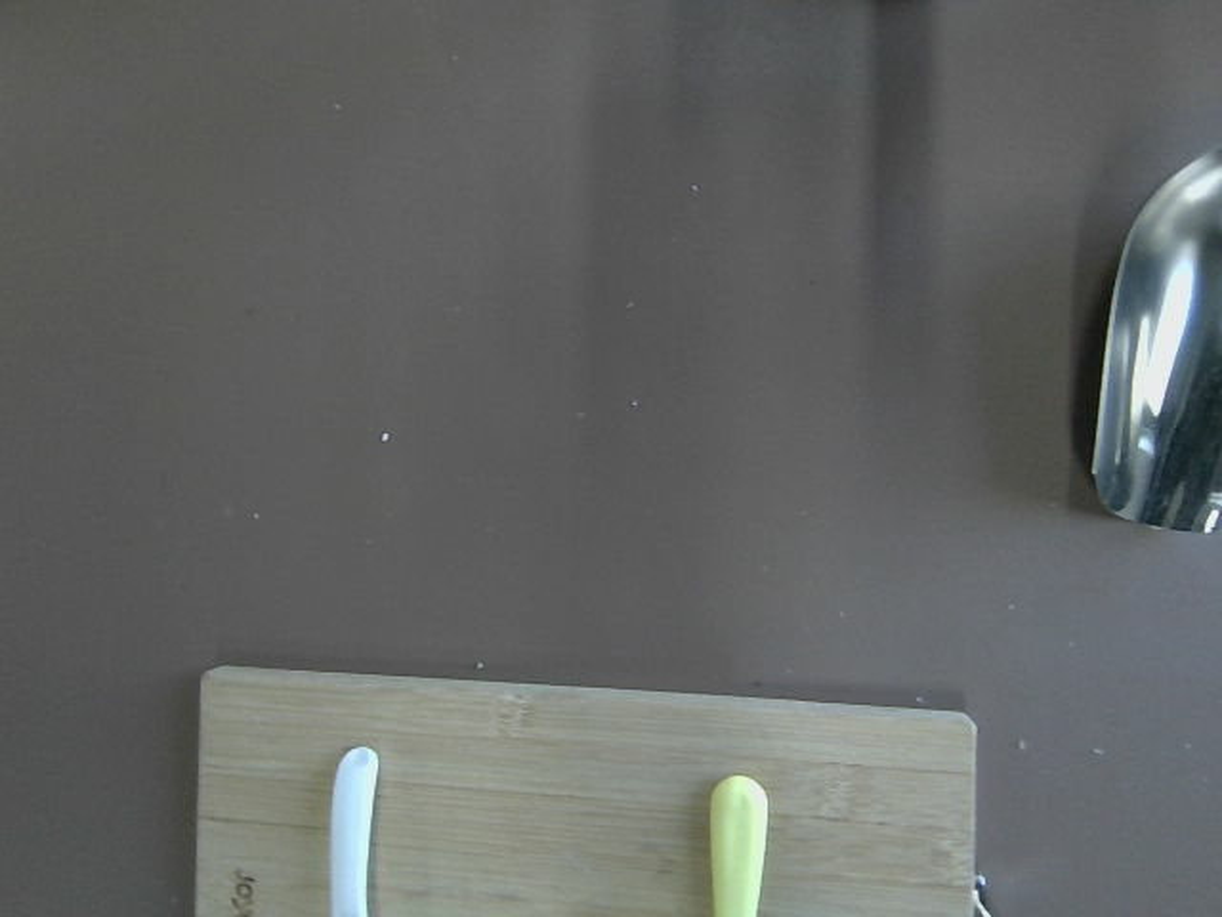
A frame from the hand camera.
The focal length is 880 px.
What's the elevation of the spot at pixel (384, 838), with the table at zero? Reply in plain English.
It's 1.6 centimeters up.

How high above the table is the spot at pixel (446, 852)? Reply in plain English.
Its height is 1.6 centimeters.

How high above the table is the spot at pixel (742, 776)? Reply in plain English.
It's 1.5 centimeters up.

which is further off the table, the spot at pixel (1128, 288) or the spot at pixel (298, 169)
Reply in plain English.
The spot at pixel (1128, 288) is higher.

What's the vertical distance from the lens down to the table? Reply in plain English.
It's 37.6 centimeters up.

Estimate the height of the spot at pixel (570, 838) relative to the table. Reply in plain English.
It's 1.6 centimeters up.

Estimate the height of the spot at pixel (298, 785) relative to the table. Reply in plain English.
It's 1.7 centimeters up.

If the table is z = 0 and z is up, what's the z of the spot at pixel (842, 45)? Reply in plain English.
Its height is 0.0 centimeters.

